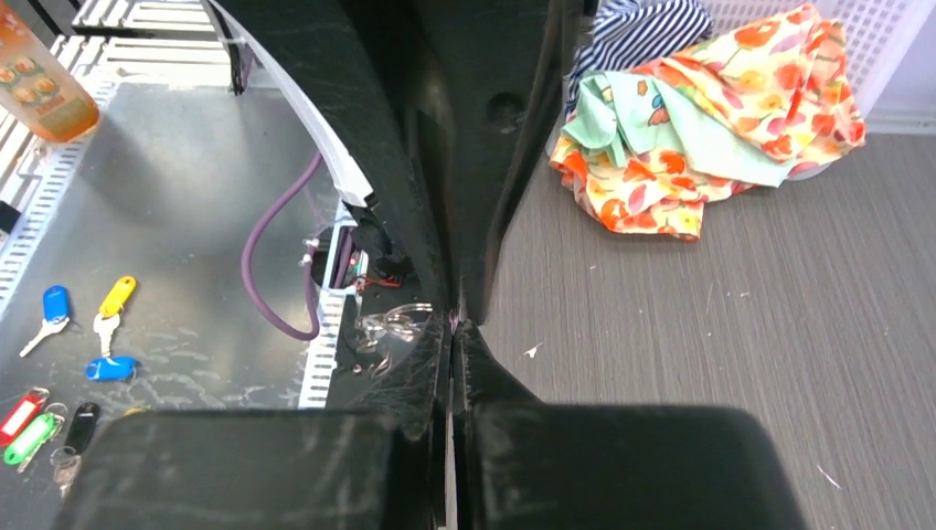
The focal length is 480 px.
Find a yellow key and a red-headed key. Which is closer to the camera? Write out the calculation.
Yellow key: at (118, 295), depth ≈ 50.8 cm
Red-headed key: at (28, 409), depth ≈ 45.7 cm
Compare the depths: 45.7 < 50.8
Answer: red-headed key
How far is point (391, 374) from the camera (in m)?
0.096
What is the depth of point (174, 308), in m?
0.508
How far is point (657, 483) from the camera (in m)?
0.031
